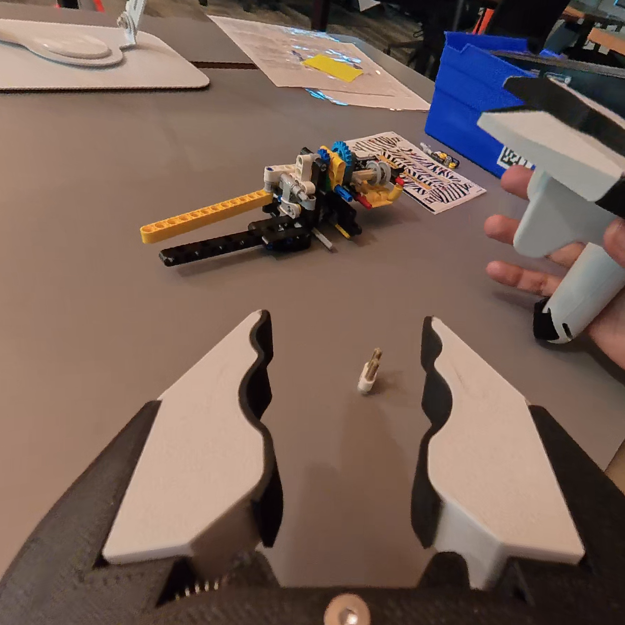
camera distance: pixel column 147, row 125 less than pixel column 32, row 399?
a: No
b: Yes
a
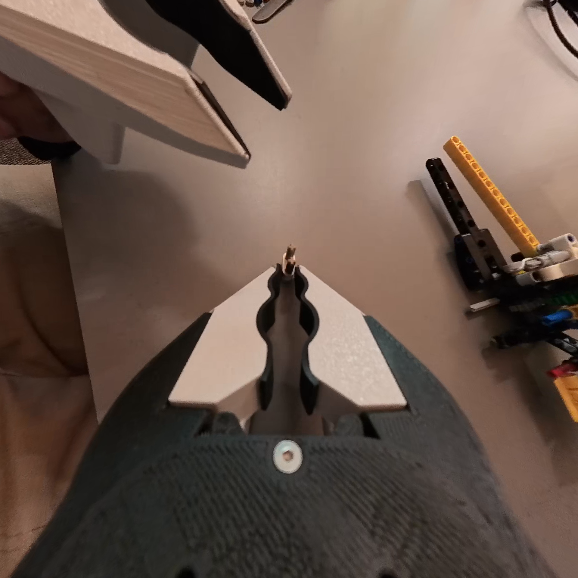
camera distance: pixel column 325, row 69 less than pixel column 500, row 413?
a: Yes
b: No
b
